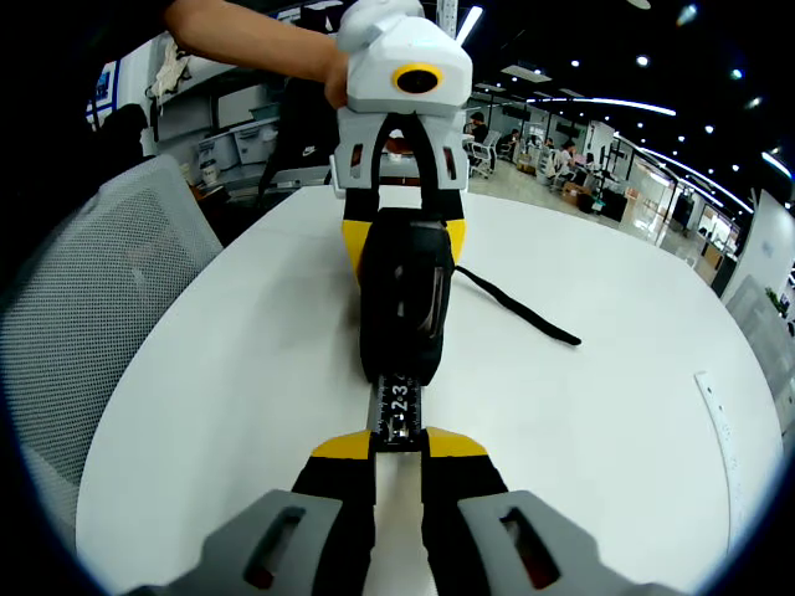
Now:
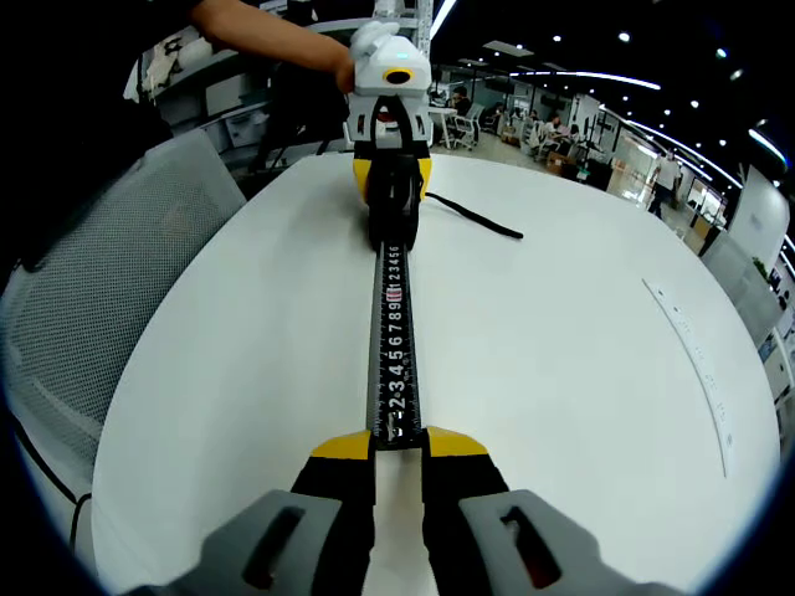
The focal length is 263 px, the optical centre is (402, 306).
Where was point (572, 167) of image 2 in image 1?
[587, 197]
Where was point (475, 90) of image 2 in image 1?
[491, 116]
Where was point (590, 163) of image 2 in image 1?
[605, 193]
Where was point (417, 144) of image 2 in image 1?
[446, 197]
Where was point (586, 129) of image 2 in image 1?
[602, 158]
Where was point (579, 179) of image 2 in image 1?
[594, 210]
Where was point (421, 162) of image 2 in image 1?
[451, 225]
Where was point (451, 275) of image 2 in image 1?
[486, 428]
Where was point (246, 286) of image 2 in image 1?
[194, 412]
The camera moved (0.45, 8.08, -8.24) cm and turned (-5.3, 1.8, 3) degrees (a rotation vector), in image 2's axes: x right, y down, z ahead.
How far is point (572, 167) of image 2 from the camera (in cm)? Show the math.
In image 1: (587, 197)
Lens distortion: too large to triangulate
Depth: about 325.1 cm
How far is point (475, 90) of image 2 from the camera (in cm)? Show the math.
In image 1: (491, 116)
Lens distortion: too large to triangulate
Depth: about 405.3 cm
